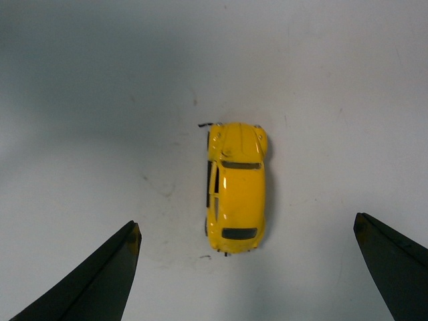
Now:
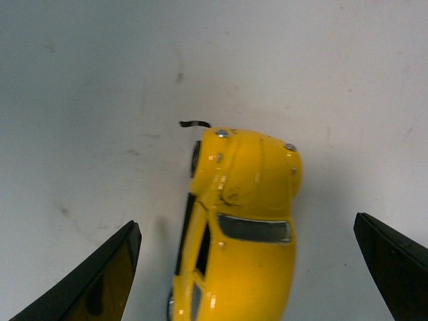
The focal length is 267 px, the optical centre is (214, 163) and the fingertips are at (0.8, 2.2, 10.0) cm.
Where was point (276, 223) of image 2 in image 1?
[253, 163]
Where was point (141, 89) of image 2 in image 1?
[176, 111]
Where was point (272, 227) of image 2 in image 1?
[250, 164]
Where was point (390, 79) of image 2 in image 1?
[319, 82]
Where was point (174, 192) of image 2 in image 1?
[200, 161]
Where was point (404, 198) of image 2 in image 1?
[347, 153]
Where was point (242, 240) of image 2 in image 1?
[233, 169]
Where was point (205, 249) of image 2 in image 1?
[217, 179]
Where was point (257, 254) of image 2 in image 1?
[241, 174]
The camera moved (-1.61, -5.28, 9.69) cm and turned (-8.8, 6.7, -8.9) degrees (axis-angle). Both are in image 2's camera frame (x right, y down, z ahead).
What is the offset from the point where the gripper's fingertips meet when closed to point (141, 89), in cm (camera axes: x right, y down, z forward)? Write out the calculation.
Match in image 1: (176, 111)
Lens distortion: small
Corrected for the turn = (176, 111) rotated by (8.8, -6.7, 8.9) degrees = (154, 57)
Parallax in y = 57 - 89 = -32 px
Pixels from centre = 57 - 163 = -106 px
Depth = (focal length * move down - pixels from centre * move ahead) / parallax = (267 * (-5.28) - (-106) * 9.69) / (-32) = (-1409.76 - (-1027.14)) / (-32) = -382.62 / (-32) = 12.0 cm
Right of the camera = (x - centre x) * depth / focal length = (141 - 214) * 12.0 / 267 = -3.3 cm
Down from the camera = (y - centre y) * depth / focal length = (89 - 163) * 12.0 / 267 = -3.3 cm
Offset = (right, down, depth) - fingertips = (-3.3, -3.3, 12.0) - (0.8, 2.2, 10.0) = (-4.1, -5.5, 2.0) cm
Between the fingers? no
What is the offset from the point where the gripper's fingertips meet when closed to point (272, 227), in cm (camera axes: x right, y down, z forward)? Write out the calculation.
Match in image 1: (250, 164)
Lens distortion: small
Corrected for the turn = (250, 164) rotated by (8.8, -6.7, 8.9) degrees = (221, 126)
Parallax in y = 126 - 227 = -101 px
Pixels from centre = 126 - 163 = -37 px
Depth = (focal length * move down - pixels from centre * move ahead) / parallax = (267 * (-5.28) - (-37) * 9.69) / (-101) = (-1409.76 - (-358.53)) / (-101) = -1051.23 / (-101) = 10.4 cm
Right of the camera = (x - centre x) * depth / focal length = (272 - 214) * 10.4 / 267 = 2.3 cm
Down from the camera = (y - centre y) * depth / focal length = (227 - 163) * 10.4 / 267 = 2.5 cm
Offset = (right, down, depth) - fingertips = (2.3, 2.5, 10.4) - (0.8, 2.2, 10.0) = (1.5, 0.3, 0.4) cm
Between the fingers? yes
